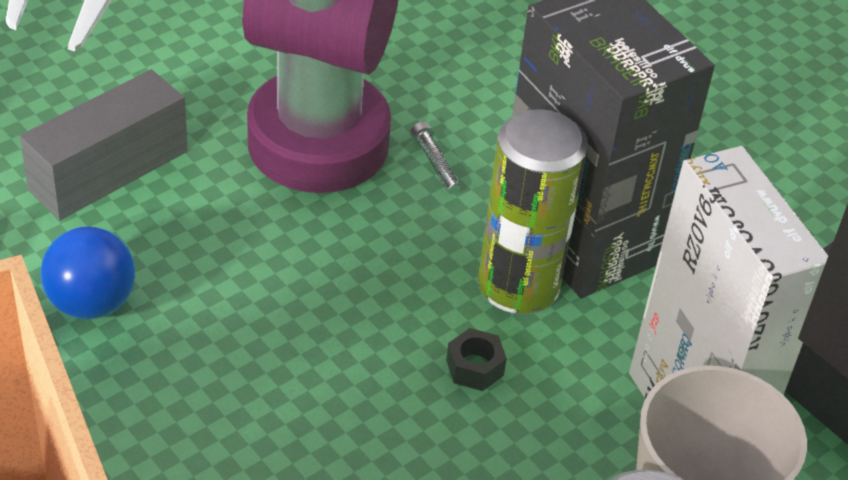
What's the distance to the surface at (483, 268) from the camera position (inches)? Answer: 40.2
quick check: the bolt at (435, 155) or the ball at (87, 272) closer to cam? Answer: ball
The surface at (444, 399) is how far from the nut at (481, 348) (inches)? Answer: 1.7
